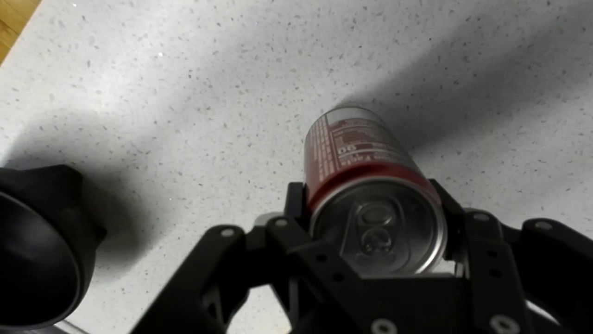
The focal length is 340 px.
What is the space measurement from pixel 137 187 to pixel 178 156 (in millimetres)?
42

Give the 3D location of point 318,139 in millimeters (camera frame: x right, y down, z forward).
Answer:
(10, -15, 179)

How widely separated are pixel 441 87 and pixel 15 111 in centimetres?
27.9

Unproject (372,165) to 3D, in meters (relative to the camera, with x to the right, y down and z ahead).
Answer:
(0.028, -0.001, 0.131)

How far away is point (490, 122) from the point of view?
0.739 feet

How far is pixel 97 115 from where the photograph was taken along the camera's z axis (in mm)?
226

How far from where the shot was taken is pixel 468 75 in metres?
0.21

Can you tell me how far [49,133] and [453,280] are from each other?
0.850 ft

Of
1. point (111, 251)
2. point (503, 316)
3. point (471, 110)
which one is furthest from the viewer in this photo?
point (111, 251)

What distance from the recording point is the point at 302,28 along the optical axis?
0.662 ft

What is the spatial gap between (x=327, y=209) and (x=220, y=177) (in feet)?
0.44

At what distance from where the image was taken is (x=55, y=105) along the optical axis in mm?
224

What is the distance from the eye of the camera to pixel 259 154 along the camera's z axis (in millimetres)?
237

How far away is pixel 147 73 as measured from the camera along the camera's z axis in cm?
21.4

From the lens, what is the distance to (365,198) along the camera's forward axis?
130mm

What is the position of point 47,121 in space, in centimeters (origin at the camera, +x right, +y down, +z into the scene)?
(-16.9, -3.1, 22.9)

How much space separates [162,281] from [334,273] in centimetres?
24.7

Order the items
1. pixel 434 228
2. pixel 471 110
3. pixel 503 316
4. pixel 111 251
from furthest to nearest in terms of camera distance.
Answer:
1. pixel 111 251
2. pixel 471 110
3. pixel 434 228
4. pixel 503 316

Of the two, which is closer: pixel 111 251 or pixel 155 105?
pixel 155 105

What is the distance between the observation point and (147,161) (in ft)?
0.79

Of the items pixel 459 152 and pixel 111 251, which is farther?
pixel 111 251

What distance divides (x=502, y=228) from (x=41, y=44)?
265 millimetres

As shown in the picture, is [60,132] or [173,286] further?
[60,132]
